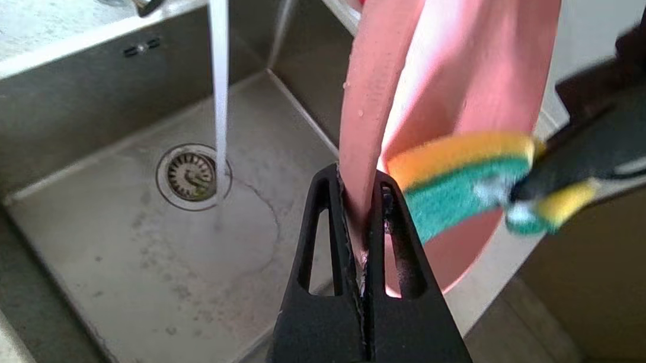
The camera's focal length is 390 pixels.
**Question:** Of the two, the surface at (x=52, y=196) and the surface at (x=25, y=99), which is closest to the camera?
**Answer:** The surface at (x=25, y=99)

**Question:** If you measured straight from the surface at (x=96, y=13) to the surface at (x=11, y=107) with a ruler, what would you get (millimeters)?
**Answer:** Around 124mm

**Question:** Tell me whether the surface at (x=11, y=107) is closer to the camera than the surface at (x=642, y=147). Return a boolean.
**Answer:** False

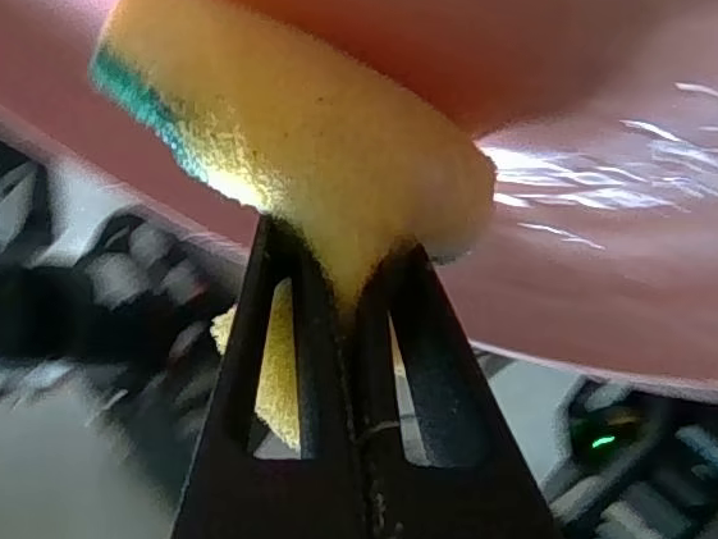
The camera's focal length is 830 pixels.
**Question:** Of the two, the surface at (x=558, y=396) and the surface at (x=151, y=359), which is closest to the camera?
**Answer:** The surface at (x=151, y=359)

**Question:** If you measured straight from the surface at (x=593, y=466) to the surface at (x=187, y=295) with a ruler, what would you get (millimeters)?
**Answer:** Around 727mm

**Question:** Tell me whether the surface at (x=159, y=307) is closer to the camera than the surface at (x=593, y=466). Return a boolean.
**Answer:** True

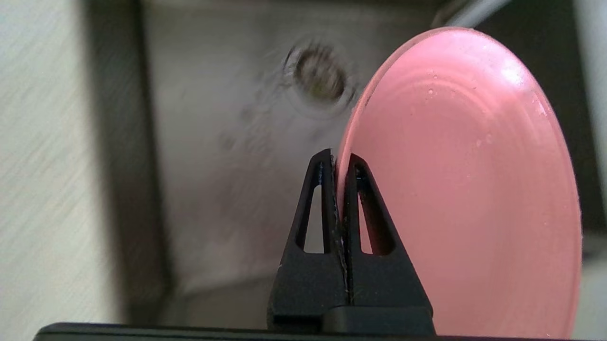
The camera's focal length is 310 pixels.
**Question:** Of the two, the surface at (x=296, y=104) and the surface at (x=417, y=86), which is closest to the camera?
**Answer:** The surface at (x=417, y=86)

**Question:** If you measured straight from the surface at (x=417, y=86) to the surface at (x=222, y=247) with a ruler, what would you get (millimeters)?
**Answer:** Around 296mm

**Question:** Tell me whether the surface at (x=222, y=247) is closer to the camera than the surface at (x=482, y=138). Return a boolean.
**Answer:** False

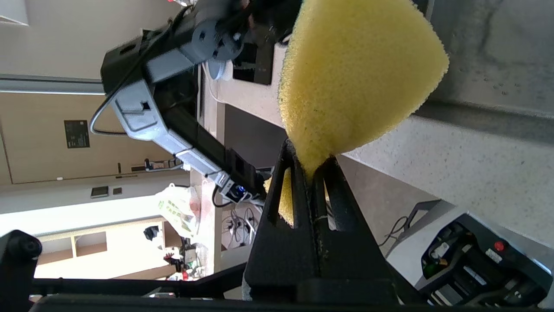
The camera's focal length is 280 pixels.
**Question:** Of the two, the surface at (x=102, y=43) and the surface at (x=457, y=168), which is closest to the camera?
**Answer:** The surface at (x=457, y=168)

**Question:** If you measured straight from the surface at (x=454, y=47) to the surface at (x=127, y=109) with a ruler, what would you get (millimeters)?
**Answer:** Around 605mm

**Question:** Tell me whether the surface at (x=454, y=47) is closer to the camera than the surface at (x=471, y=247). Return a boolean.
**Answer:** True

